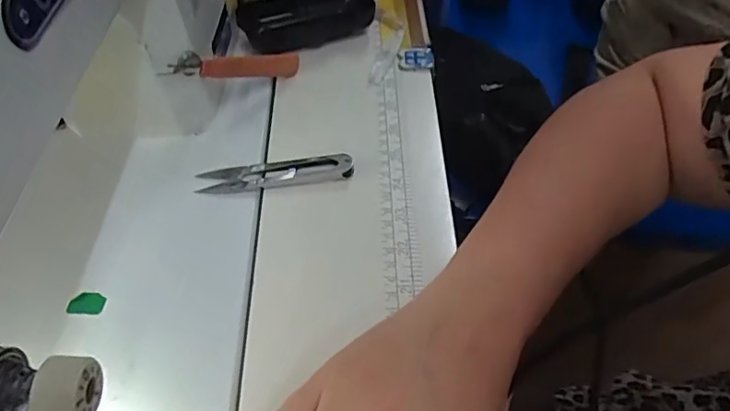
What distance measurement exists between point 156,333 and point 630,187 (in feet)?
0.927

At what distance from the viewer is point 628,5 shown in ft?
1.819

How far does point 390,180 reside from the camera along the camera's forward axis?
365 millimetres

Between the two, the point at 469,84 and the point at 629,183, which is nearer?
the point at 629,183

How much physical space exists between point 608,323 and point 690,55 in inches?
17.28

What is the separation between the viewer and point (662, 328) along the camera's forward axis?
679 mm

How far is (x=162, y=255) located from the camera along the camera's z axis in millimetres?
329

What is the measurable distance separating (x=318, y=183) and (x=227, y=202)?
6.0 cm

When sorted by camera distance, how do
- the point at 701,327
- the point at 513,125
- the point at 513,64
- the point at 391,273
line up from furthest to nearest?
the point at 701,327
the point at 513,64
the point at 513,125
the point at 391,273

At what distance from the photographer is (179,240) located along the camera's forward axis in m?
0.337

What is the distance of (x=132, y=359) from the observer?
0.288 m

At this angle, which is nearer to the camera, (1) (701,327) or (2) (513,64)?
(2) (513,64)

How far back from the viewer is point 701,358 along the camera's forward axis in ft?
2.320

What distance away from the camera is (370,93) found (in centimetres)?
42.3

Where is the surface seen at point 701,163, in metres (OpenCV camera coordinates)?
(0.187, -0.023, 0.305)

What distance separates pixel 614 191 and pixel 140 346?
0.922ft

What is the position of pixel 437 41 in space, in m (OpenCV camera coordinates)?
(0.073, -0.166, 0.555)

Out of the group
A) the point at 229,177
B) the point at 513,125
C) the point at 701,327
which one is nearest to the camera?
the point at 229,177

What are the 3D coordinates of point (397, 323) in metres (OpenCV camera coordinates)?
(0.015, 0.055, 0.254)

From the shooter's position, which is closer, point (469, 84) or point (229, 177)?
point (229, 177)

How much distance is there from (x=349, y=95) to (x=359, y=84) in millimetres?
12

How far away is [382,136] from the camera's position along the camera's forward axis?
1.284ft

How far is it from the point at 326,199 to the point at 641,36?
1.268 ft
